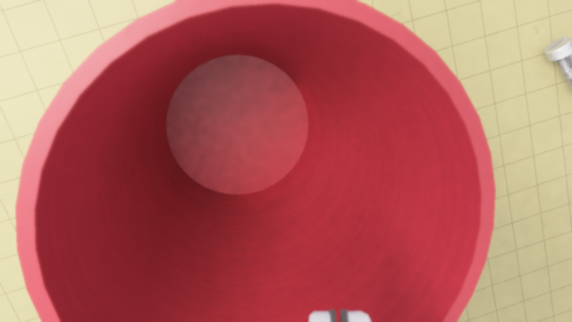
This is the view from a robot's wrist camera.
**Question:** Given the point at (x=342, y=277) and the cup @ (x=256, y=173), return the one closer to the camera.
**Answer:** the point at (x=342, y=277)

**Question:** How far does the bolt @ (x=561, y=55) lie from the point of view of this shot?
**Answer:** 0.198 m

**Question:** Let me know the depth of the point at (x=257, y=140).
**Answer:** 0.194 m

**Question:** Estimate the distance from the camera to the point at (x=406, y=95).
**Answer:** 0.104 m

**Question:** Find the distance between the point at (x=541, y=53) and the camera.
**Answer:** 0.207 m

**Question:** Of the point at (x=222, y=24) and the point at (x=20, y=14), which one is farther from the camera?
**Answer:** the point at (x=20, y=14)

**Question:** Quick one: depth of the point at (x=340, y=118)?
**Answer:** 0.158 m

